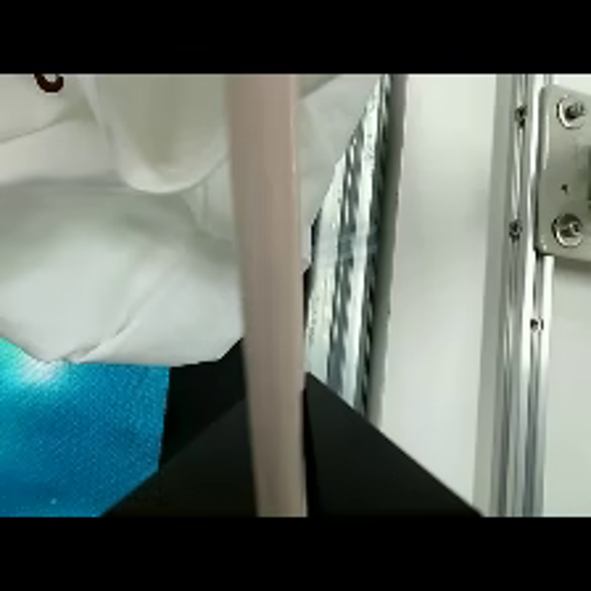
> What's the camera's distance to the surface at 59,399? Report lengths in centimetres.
29.2 centimetres.
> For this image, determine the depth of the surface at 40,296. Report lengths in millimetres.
250 millimetres.
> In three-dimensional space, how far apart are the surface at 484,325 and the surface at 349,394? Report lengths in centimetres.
9.1 centimetres.
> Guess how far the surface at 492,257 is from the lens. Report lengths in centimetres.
36.4 centimetres.
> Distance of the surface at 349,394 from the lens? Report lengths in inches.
13.1 inches.
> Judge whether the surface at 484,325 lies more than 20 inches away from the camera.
No.
